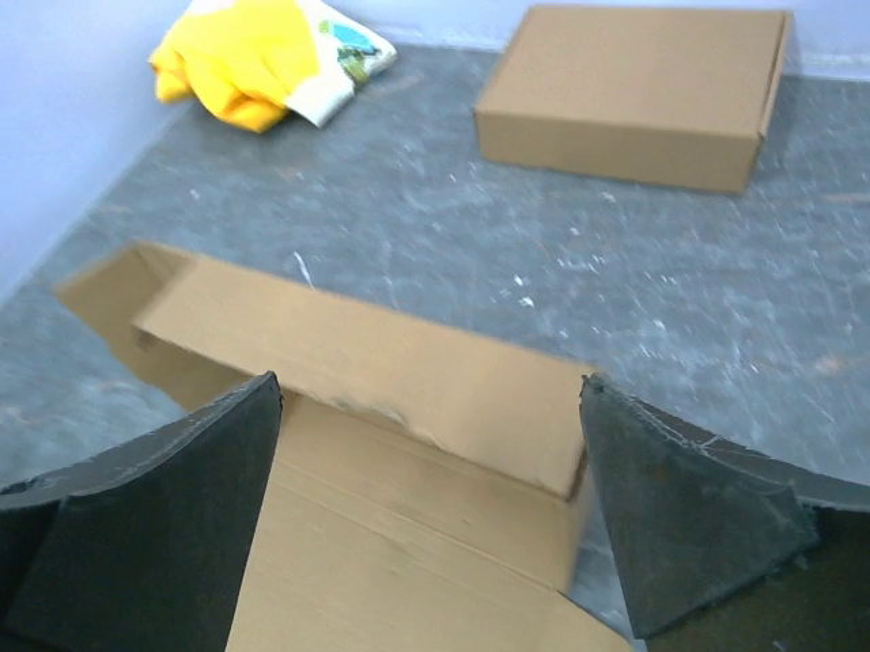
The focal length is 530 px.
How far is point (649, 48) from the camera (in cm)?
51.7
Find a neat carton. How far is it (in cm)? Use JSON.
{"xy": [424, 512], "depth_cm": 39.6}
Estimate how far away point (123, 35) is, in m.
0.743
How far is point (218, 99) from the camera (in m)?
0.626
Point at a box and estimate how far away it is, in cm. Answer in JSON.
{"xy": [635, 94], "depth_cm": 48.7}
